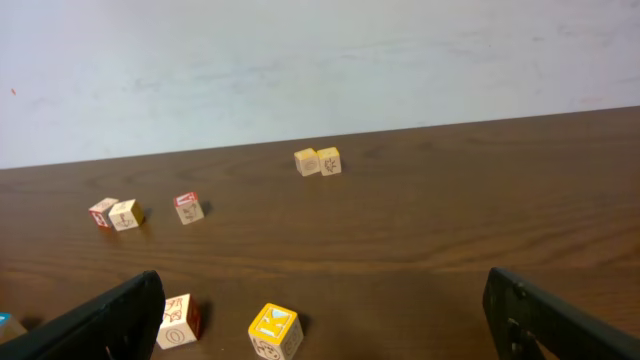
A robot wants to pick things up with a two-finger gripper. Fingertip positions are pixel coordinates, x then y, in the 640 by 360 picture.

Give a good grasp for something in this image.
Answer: [[173, 220], [210, 206]]

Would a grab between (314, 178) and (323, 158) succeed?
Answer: Yes

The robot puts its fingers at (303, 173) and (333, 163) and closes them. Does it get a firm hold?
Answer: No

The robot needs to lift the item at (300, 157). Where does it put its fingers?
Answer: [[291, 170], [347, 166]]

